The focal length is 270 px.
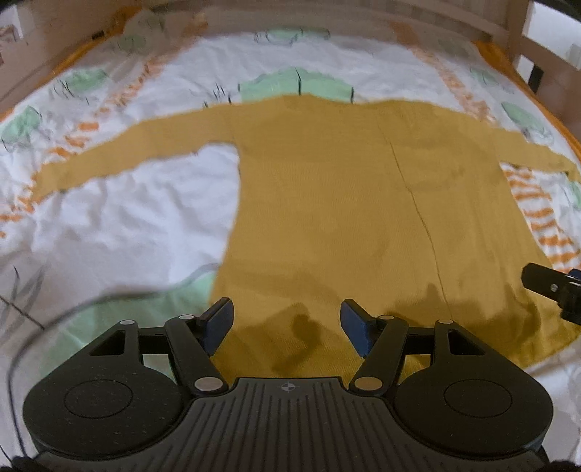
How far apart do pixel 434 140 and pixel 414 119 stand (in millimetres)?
59

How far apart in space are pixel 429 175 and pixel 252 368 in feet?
0.987

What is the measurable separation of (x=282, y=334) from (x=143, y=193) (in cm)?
24.2

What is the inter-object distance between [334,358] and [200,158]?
0.291 metres

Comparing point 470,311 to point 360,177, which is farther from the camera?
point 360,177

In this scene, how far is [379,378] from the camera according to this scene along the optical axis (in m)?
0.062

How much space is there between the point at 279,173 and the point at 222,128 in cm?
14.0

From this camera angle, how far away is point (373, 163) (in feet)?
1.049

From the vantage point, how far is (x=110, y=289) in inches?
7.68

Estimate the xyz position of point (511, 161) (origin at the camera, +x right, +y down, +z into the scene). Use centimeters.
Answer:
(40.3, -14.8, 34.4)

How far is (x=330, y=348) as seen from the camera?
195mm

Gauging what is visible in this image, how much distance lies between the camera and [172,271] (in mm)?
236

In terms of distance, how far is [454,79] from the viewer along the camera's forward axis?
53.9cm

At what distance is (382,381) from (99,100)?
78.8 cm

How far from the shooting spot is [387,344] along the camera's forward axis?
80 mm

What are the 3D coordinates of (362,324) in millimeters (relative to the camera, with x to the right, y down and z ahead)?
(32, 35, 109)

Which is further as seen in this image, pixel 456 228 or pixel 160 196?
pixel 160 196

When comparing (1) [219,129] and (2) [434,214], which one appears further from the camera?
(1) [219,129]

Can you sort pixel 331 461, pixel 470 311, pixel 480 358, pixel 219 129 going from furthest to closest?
pixel 219 129
pixel 470 311
pixel 480 358
pixel 331 461

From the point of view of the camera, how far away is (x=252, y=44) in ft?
2.174

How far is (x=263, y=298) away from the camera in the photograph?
220mm

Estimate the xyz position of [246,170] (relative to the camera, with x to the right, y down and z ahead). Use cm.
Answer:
(-5.0, -8.8, 31.4)

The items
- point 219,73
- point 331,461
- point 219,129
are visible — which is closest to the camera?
point 331,461
